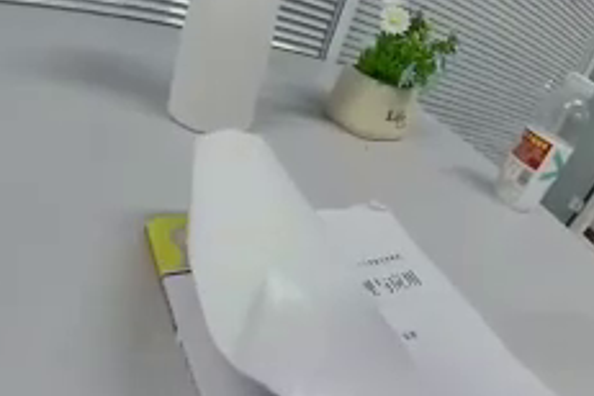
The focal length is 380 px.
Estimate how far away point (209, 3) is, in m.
0.32
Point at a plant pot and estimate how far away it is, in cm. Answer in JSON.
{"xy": [371, 109], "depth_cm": 50.2}
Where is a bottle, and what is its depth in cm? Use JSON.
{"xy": [549, 142], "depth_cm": 43.2}
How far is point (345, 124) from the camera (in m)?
0.52
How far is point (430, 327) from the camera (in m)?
0.23
